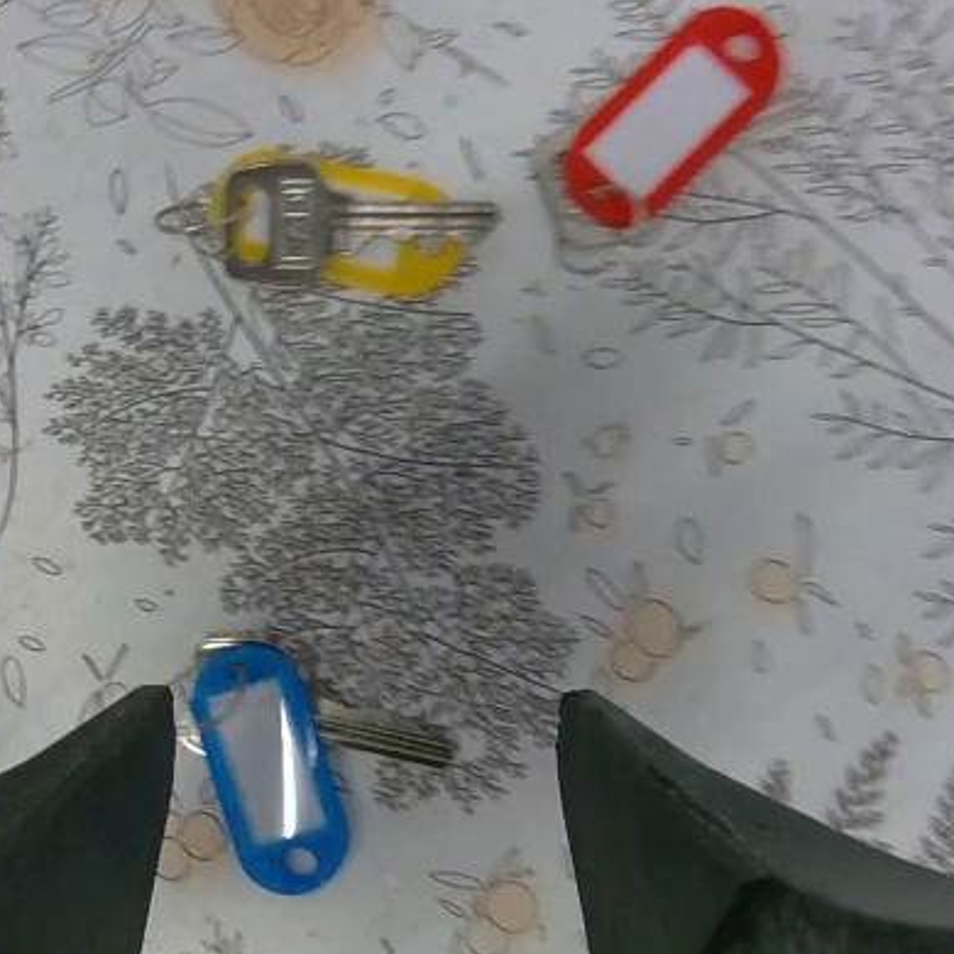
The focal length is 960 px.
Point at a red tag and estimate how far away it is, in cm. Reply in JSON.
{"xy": [678, 113], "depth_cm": 17.8}
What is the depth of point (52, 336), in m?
0.19
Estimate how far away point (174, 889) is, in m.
0.19
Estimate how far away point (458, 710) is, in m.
0.18
